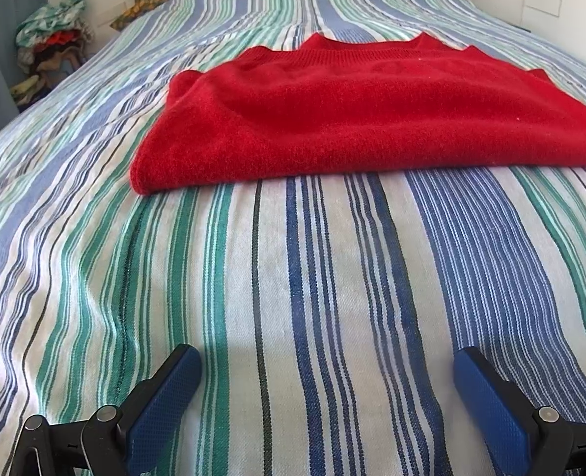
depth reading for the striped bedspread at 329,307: 10.0cm
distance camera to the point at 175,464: 7.1cm
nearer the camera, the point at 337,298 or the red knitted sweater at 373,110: the point at 337,298
